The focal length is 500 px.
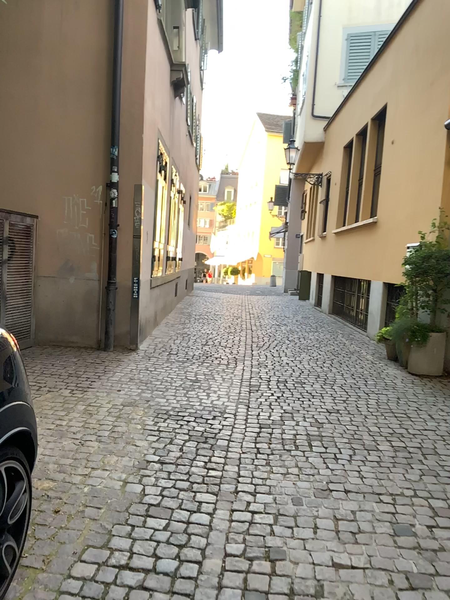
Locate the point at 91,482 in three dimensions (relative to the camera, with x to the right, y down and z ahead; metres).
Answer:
(-0.72, 1.03, 2.70)

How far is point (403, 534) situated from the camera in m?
2.38

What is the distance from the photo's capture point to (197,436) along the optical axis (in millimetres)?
3557

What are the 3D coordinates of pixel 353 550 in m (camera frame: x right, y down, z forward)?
(0.58, 1.15, 2.22)

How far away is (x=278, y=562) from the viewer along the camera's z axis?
2.12 m

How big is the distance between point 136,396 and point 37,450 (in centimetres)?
142

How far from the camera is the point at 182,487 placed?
275 centimetres

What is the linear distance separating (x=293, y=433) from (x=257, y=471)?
746 millimetres

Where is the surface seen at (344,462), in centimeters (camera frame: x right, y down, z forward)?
(78, 109, 322)

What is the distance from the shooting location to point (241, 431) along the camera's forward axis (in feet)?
12.2

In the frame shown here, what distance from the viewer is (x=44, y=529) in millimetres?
2242

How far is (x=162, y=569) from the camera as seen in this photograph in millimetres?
2037

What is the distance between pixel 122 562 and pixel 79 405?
2.08 m

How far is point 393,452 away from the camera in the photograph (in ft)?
11.2

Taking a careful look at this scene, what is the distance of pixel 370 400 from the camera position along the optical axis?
4.63 metres
